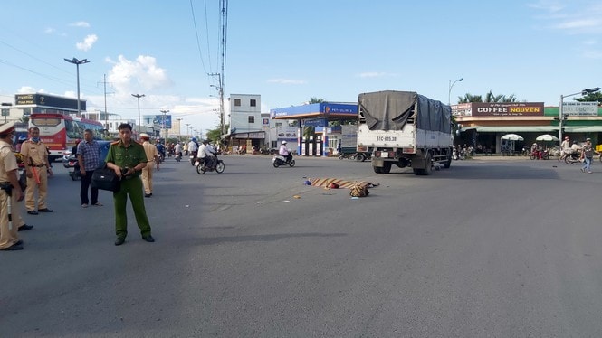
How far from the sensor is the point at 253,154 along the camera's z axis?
5975cm

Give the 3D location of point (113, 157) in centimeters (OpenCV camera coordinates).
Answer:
(-278, -17, 701)

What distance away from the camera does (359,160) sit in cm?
3716

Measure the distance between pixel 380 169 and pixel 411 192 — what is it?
7.22 m

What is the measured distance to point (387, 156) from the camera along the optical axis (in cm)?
1975

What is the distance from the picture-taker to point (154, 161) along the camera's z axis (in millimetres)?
13852

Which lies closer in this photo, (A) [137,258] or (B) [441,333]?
(B) [441,333]

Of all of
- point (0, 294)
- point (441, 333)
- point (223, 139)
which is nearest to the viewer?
point (441, 333)

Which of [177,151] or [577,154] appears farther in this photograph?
[177,151]

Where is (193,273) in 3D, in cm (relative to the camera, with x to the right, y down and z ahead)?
(-127, 123, 557)

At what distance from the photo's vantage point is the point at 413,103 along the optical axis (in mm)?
19328

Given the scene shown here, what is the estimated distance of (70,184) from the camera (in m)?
16.5

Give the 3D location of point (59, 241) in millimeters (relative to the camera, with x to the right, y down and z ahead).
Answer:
(-3701, 1116, 7238)

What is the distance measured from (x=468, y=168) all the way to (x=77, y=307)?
25389 mm

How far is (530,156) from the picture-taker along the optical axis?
4119cm

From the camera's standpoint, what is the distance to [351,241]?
7.30m

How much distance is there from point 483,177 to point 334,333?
17856 millimetres

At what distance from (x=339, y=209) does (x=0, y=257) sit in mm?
6513

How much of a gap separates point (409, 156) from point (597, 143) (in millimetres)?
37227

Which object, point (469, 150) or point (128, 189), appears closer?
point (128, 189)

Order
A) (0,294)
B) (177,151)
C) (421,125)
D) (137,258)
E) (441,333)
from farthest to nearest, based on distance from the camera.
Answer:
(177,151) → (421,125) → (137,258) → (0,294) → (441,333)

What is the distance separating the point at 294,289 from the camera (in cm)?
501

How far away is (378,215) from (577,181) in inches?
502
